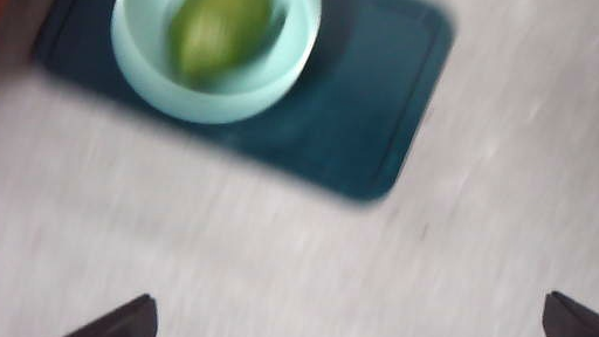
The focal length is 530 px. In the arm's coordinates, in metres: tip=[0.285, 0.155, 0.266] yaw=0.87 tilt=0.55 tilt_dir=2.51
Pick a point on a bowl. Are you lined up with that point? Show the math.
Bowl: pixel (143, 62)
Spot straight below the gripper: (361, 289)
Gap right in the image ≈ -0.136 m
Gap up in the image ≈ 0.138 m
Image right, in the arm's axes = (cos(yaw), sin(yaw)) = (cos(0.87), sin(0.87)) = (0.645, 0.764)
Image up, in the arm's axes = (-sin(yaw), cos(yaw)) = (-0.764, 0.645)
Move = gap right · image right + gap up · image up = -0.136 · (0.645, 0.764) + 0.138 · (-0.764, 0.645) = (-0.193, -0.015) m
Goal = tip + move = (0.285, 0.155) + (-0.193, -0.015) = (0.092, 0.140) m
Length of the move = √((-0.193)² + (-0.015)²) = 0.194 m
Lined up (within 0.02 m)? 0.194 ≥ 0.02, so no
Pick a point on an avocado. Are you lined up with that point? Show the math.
Avocado: pixel (218, 27)
Spot straight below the gripper: (361, 289)
Gap right in the image ≈ -0.091 m
Gap up in the image ≈ 0.160 m
Image right, in the arm's axes = (cos(yaw), sin(yaw)) = (cos(0.87), sin(0.87)) = (0.645, 0.764)
Image up, in the arm's axes = (-sin(yaw), cos(yaw)) = (-0.764, 0.645)
Move = gap right · image right + gap up · image up = -0.091 · (0.645, 0.764) + 0.160 · (-0.764, 0.645) = (-0.181, 0.034) m
Goal = tip + move = (0.285, 0.155) + (-0.181, 0.034) = (0.104, 0.189) m
Length of the move = √((-0.181)² + 0.034²) = 0.184 m
Lined up (within 0.02 m)? 0.184 ≥ 0.02, so no
